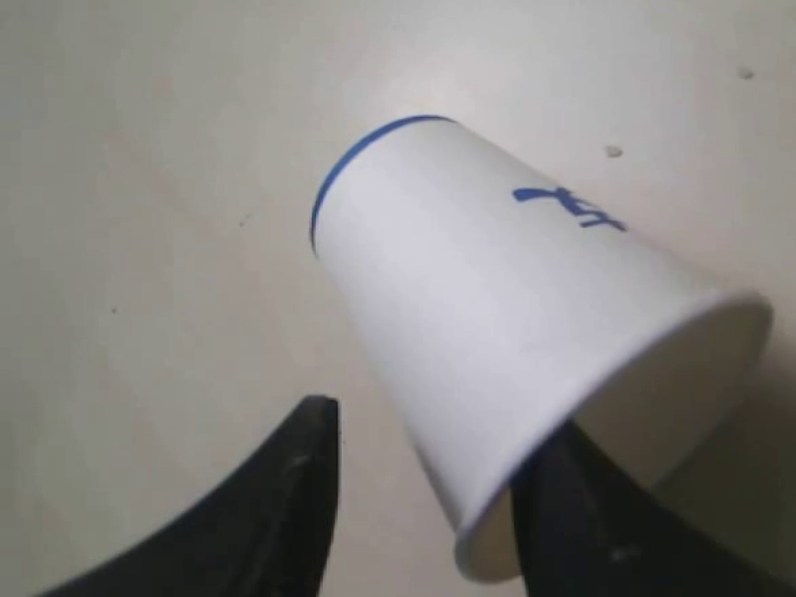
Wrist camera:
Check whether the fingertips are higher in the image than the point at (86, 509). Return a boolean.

True

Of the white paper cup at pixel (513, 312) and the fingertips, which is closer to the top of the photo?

The white paper cup at pixel (513, 312)

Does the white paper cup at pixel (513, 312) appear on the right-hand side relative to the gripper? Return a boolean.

True

